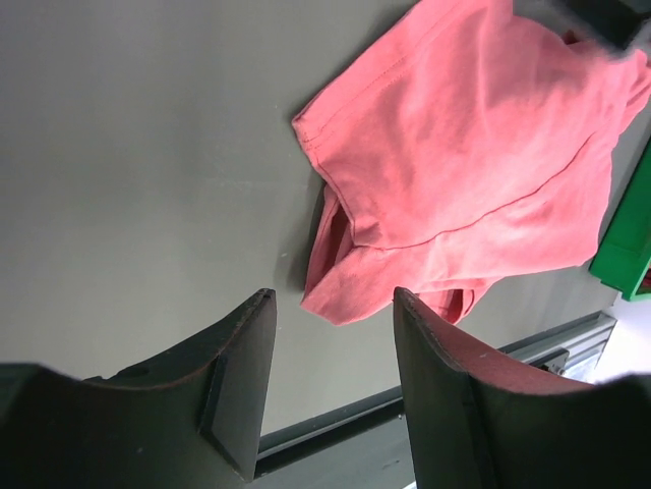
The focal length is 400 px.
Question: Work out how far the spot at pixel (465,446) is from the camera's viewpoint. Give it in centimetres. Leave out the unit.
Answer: 6.6

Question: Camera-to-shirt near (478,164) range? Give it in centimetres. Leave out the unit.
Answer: 24.3

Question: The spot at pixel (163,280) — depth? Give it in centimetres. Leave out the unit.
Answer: 19.9

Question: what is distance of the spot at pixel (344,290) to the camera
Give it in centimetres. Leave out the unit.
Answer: 22.4

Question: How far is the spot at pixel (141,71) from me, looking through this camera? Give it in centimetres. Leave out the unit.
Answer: 16.1

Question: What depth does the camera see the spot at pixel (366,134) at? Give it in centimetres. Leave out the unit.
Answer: 22.4

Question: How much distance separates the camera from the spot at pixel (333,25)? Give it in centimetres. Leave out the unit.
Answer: 20.1

